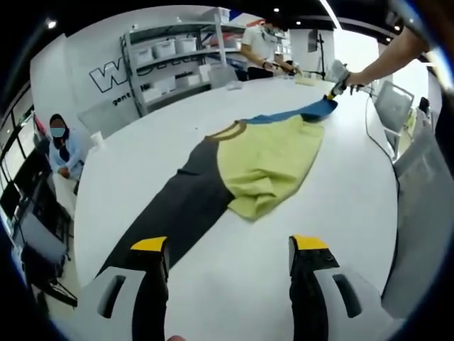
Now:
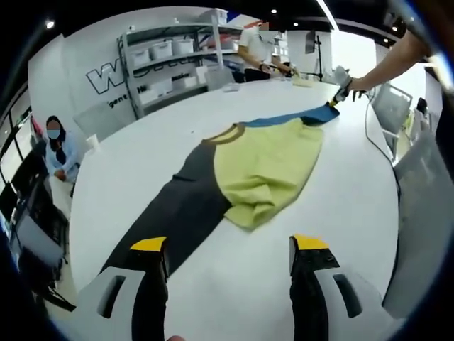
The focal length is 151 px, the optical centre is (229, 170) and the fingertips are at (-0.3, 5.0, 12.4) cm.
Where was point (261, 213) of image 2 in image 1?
[263, 204]
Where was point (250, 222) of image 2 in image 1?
[252, 213]
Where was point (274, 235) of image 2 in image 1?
[275, 226]
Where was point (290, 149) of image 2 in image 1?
[291, 145]
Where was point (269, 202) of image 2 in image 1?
[271, 194]
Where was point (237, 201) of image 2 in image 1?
[240, 193]
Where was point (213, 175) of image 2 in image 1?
[216, 169]
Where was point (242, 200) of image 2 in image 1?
[245, 192]
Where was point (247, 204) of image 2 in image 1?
[249, 196]
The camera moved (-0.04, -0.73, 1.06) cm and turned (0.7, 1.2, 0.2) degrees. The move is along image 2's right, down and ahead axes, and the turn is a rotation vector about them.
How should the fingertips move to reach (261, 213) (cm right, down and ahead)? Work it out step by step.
Match in image 1: (263, 204)
Lens distortion: small
Corrected for the turn = (263, 204) rotated by (-0.7, -1.2, -0.2) degrees = (260, 206)
Disparity in y = 206 - 213 = -7 px, too small to triangulate
Depth: about 19.7 cm
Right of the camera: about 4.4 cm
Down from the camera: about 6.0 cm
From the fingertips = (right, down, depth) - fingertips = (4.4, 6.0, 19.7) - (-0.3, 5.0, 12.4) = (4.7, 1.0, 7.3) cm
Between the fingers? no
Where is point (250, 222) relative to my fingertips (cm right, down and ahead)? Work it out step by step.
Match in image 1: (252, 213)
Lens distortion: small
Corrected for the turn = (252, 213) rotated by (-0.7, -1.2, -0.2) degrees = (249, 215)
Disparity in y = 215 - 222 = -7 px, too small to triangulate
Depth: about 19.4 cm
Right of the camera: about 2.7 cm
Down from the camera: about 7.1 cm
From the fingertips = (right, down, depth) - fingertips = (2.7, 7.1, 19.4) - (-0.3, 5.0, 12.4) = (3.0, 2.1, 7.0) cm
Between the fingers? no
